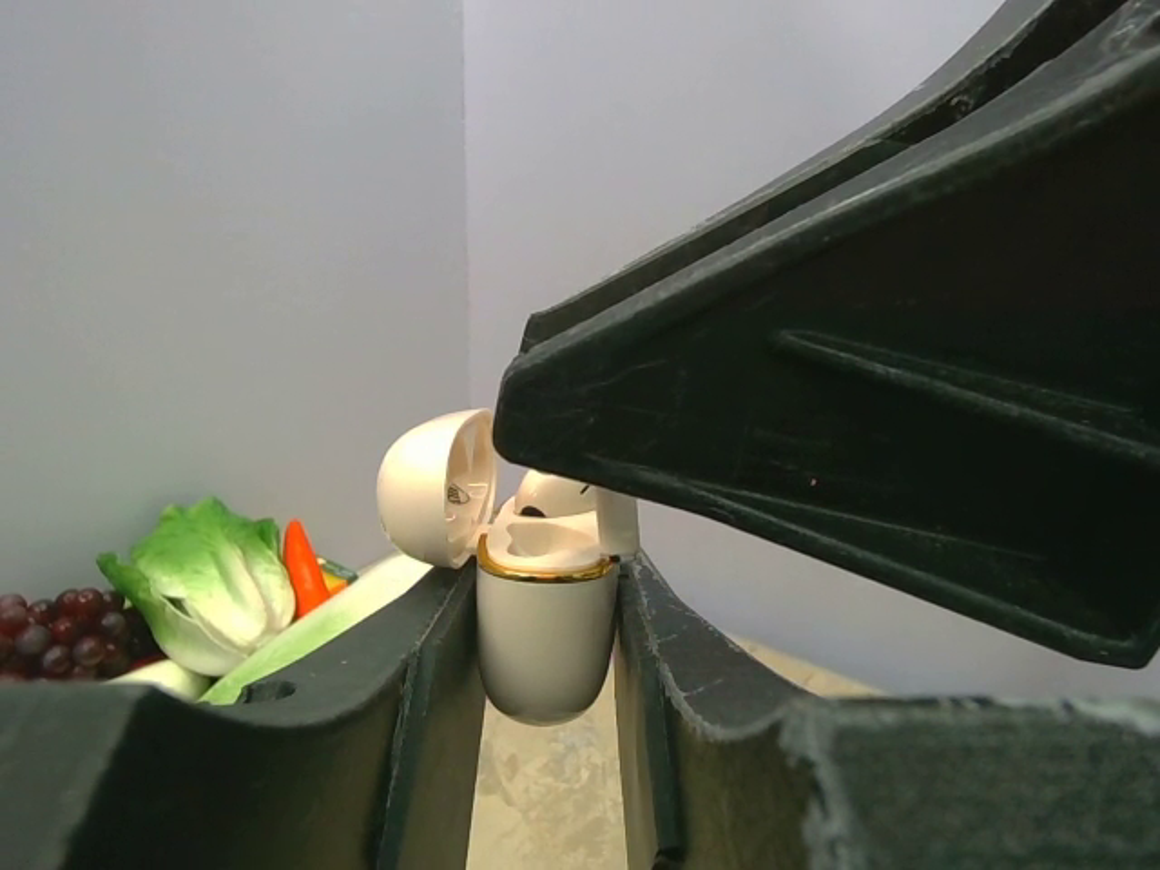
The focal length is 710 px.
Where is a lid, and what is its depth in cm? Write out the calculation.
Location: (437, 472)
Edges: (436, 419), (436, 564)
Apparent span = 564 - 419 = 145 px
Actual span ≈ 2.3 cm
Depth = focal length · actual span / apparent span = 710 · 2.3 / 145 = 11.3 cm
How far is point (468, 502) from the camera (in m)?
0.12
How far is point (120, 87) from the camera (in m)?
0.52
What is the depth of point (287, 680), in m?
0.07
